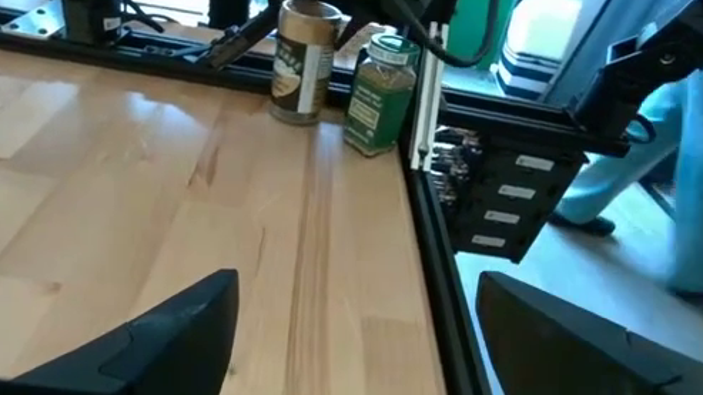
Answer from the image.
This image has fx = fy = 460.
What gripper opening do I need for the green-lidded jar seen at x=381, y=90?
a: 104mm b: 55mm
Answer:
b
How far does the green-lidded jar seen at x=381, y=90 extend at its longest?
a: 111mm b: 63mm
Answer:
a
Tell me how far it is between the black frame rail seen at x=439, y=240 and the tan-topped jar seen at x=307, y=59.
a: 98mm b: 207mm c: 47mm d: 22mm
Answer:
b
